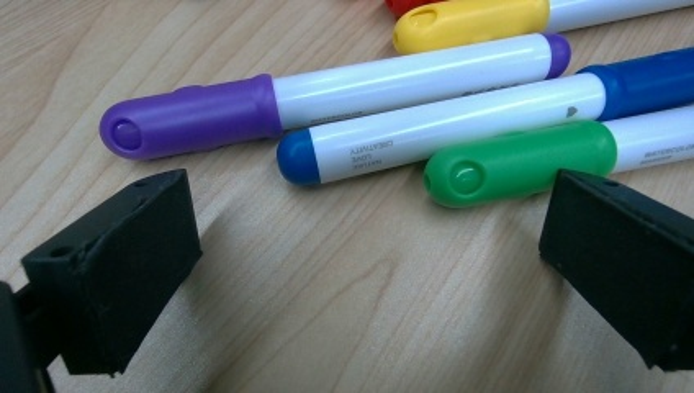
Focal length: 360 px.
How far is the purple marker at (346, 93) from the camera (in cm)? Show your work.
Real size ≈ 13.3 cm
Edge pixels: (102, 134), (569, 57)
Size in the image = √((569 - 102)² + (134 - 57)²) = 473 px
Depth = focal length × real size / size in the image = 360 × 13.3 / 473 = 10.1 cm
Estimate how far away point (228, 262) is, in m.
0.094
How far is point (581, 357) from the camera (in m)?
0.087
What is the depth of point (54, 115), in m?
0.110
